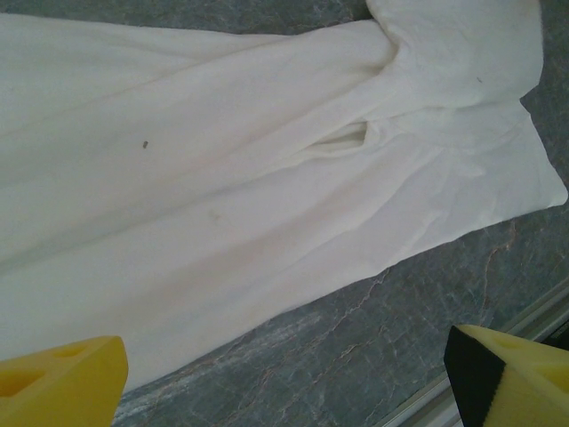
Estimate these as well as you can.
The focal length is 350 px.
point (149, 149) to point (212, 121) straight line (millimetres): 45
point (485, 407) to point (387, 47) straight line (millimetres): 280
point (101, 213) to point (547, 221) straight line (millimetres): 476
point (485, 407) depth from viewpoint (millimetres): 74
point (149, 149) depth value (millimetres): 207
